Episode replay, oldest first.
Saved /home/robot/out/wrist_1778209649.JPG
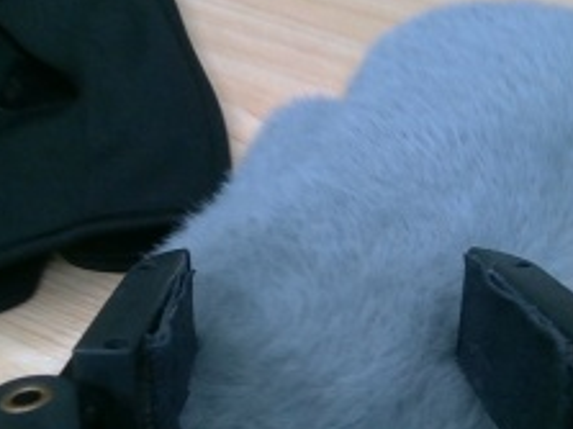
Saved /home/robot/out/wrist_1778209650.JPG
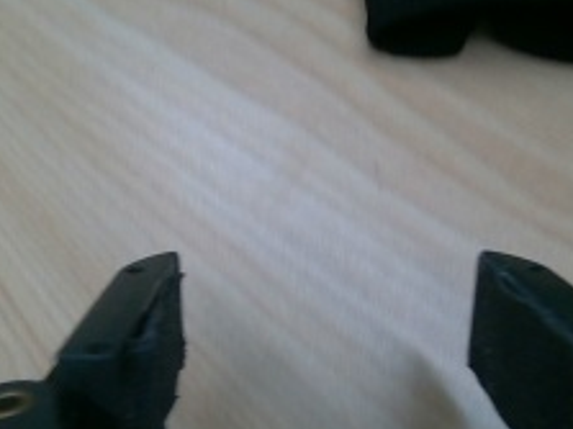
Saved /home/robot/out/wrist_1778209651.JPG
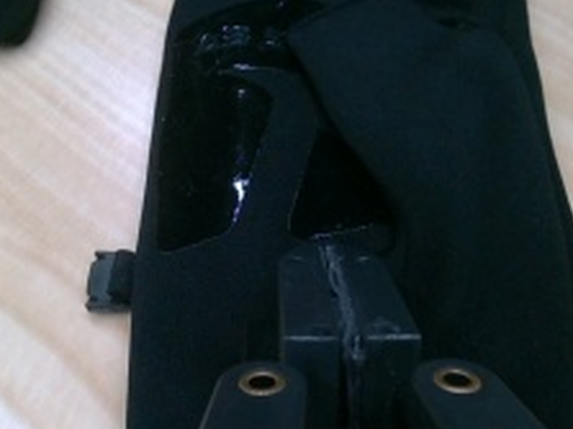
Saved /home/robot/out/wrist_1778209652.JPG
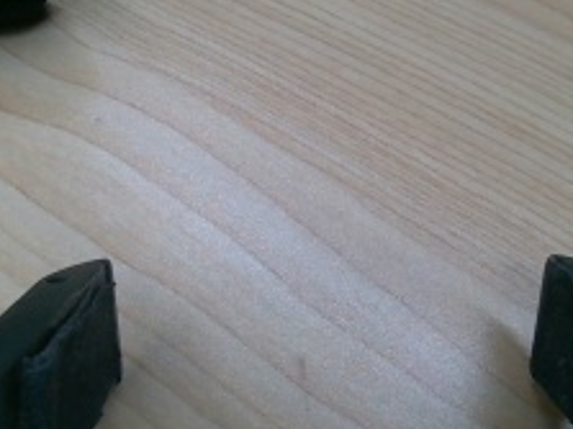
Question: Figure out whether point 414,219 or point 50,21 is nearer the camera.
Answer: point 414,219

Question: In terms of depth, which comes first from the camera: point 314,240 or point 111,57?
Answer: point 314,240

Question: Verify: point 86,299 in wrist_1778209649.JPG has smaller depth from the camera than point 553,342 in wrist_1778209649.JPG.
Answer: no

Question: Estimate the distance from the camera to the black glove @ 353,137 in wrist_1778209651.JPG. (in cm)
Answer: approximately 12.0 cm

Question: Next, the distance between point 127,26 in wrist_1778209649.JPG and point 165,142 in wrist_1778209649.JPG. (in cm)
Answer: approximately 5.4 cm

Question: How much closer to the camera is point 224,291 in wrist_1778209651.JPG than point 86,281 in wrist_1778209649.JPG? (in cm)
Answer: 4.9 cm

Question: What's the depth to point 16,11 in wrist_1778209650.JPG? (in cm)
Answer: approximately 17.5 cm

